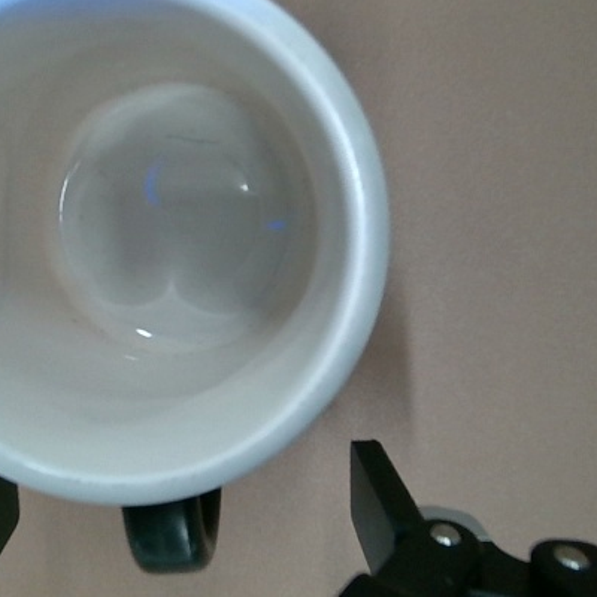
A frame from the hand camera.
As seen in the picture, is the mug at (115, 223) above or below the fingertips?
above
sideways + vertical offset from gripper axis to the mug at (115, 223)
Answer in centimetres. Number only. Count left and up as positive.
(+2.3, +6.3)
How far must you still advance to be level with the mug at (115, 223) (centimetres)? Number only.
2.7
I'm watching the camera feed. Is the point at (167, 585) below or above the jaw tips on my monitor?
below
